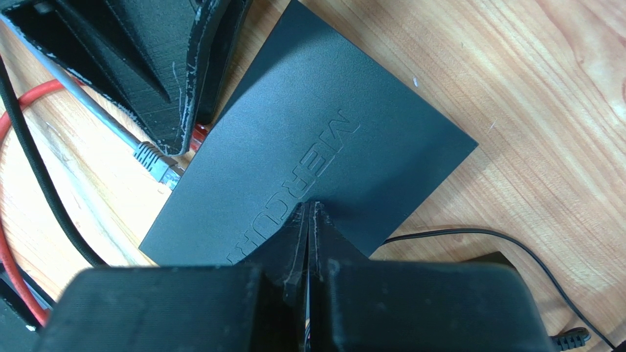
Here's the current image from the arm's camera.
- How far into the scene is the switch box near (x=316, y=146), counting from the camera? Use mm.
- 144 millimetres
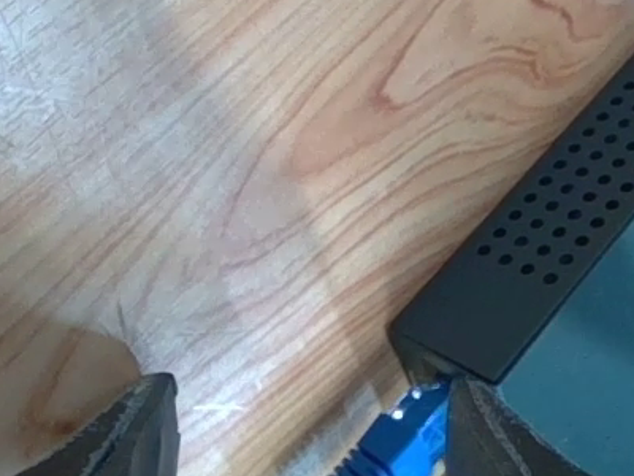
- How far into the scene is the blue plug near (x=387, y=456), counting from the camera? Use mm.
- 175 millimetres
